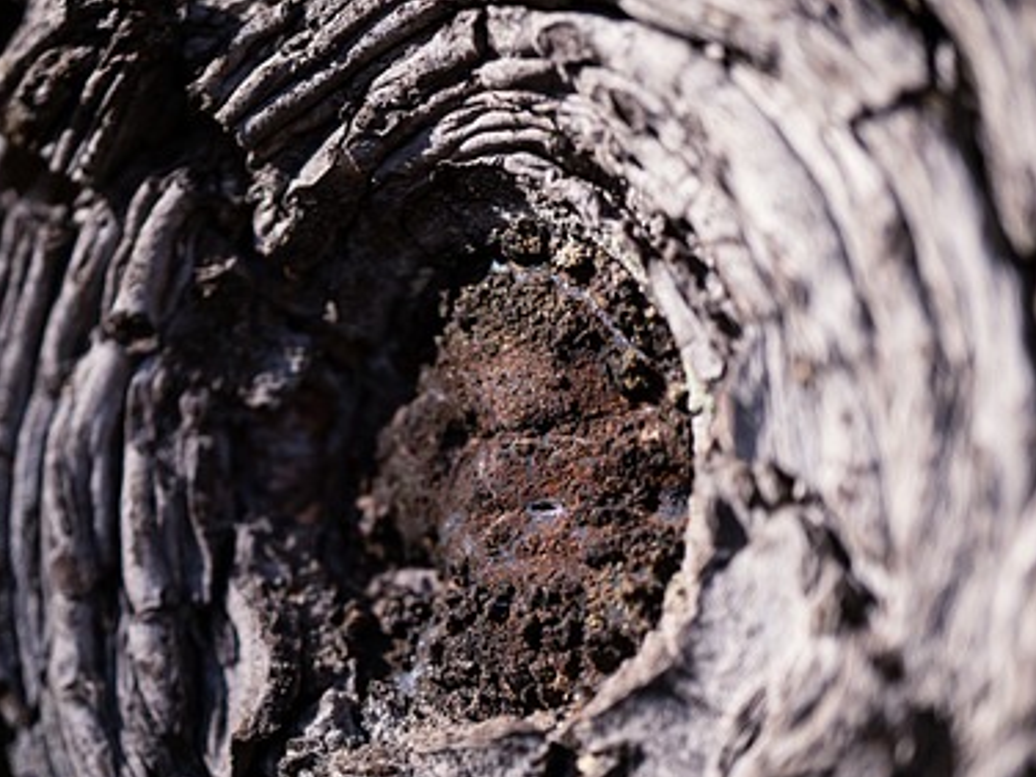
Identify whichever of the surface at (792, 480) and the brown wood core located at (533, 489) lies farther from the camera.
Options: the brown wood core located at (533, 489) | the surface at (792, 480)
the brown wood core located at (533, 489)
Depth ordering question: the surface at (816, 257) in front of the surface at (276, 268) relative to the camera?
Options: No | Yes
Yes
what depth is the surface at (742, 513) at
Options: 12 inches | 18 inches
12 inches
